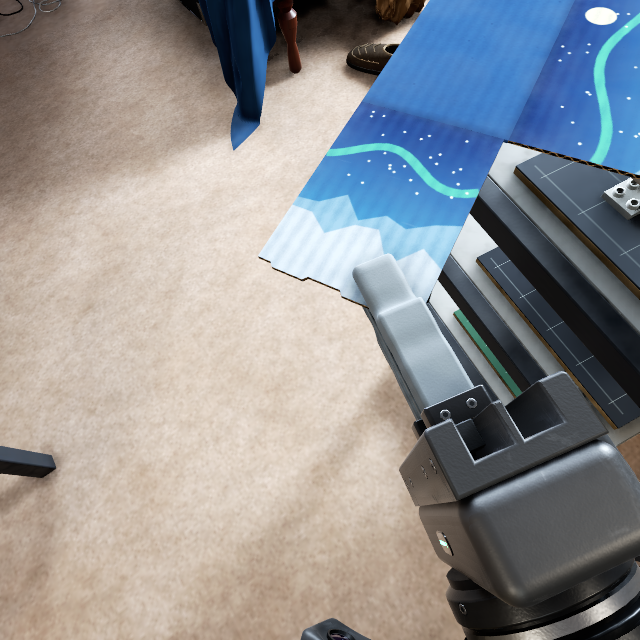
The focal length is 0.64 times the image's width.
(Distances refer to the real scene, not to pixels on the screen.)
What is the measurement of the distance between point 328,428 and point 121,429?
1.670 feet

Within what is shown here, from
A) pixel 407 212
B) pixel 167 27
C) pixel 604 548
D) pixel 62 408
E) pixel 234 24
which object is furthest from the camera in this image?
pixel 167 27

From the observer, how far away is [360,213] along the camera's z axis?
0.722ft

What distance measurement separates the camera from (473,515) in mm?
109

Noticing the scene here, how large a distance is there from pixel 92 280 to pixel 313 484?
86.3 cm

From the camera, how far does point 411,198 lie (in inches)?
8.69

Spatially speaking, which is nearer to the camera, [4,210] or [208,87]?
[4,210]

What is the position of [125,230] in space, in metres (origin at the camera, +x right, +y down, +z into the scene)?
(-0.601, -0.277, 1.285)

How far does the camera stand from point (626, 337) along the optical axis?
33.1 centimetres

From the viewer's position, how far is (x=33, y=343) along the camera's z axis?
1148 millimetres

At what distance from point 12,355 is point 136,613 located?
0.745 m

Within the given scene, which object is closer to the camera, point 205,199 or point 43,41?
point 205,199

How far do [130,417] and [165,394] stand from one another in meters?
0.098

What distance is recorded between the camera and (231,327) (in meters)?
1.104

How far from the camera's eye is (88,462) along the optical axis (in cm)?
99.2

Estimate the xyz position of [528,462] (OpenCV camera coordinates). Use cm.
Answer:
(5.6, 3.8, 11.2)

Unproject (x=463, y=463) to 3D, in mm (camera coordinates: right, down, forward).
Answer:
(39, 39, 114)

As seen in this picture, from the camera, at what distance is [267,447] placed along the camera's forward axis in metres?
0.963

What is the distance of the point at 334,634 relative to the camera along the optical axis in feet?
0.530

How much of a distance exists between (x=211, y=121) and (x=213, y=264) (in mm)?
597

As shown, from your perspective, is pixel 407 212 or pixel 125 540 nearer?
pixel 407 212

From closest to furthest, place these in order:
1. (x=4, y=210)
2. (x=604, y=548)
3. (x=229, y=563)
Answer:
(x=604, y=548) → (x=229, y=563) → (x=4, y=210)

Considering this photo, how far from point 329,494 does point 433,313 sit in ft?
1.549
